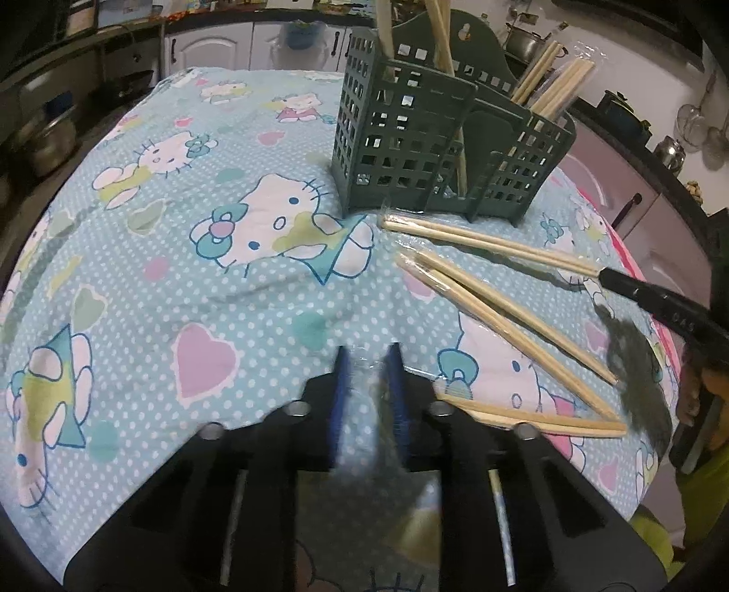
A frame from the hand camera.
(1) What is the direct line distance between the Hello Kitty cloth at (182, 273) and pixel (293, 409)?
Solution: Approx. 10 cm.
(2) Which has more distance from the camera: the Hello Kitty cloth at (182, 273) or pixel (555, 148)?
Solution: Pixel (555, 148).
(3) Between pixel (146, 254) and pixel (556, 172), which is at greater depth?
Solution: Pixel (556, 172).
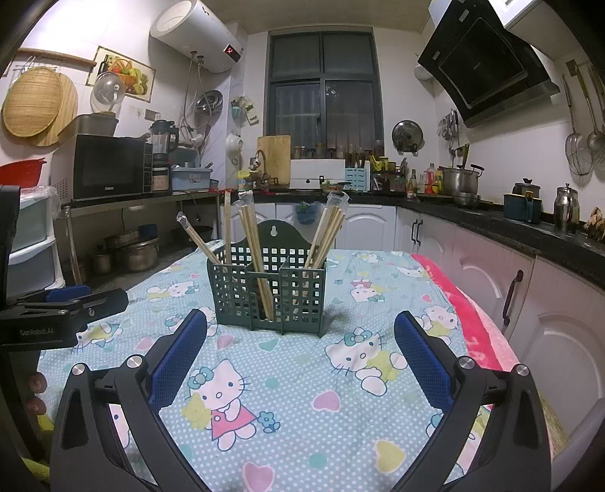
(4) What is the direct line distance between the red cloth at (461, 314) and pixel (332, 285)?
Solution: Approx. 28 cm.
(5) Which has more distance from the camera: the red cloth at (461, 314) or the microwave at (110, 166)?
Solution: The microwave.
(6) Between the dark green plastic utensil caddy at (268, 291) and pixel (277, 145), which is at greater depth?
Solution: Pixel (277, 145).
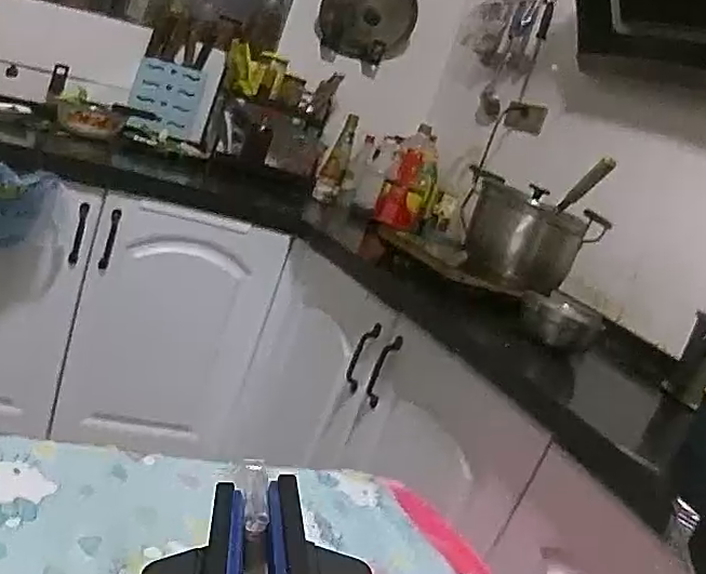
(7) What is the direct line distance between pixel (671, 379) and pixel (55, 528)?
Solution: Approx. 95 cm.
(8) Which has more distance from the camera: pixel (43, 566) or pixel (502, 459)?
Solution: Pixel (502, 459).
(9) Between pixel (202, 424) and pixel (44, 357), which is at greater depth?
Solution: Pixel (202, 424).
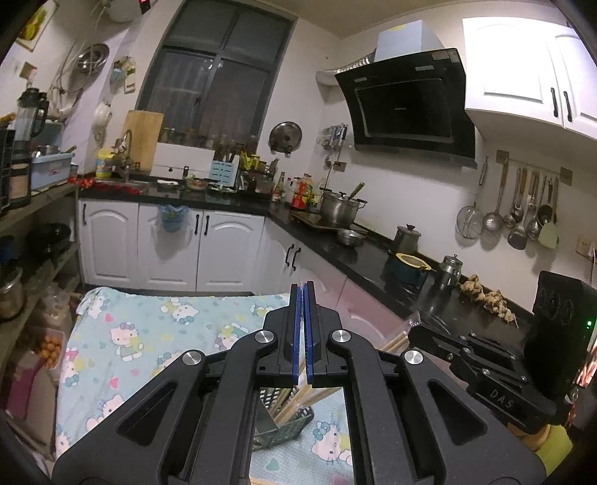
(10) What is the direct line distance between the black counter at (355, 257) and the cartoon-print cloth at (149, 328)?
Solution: Approx. 78 cm.
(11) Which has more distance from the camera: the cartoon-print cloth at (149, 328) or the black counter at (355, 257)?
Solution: The black counter.
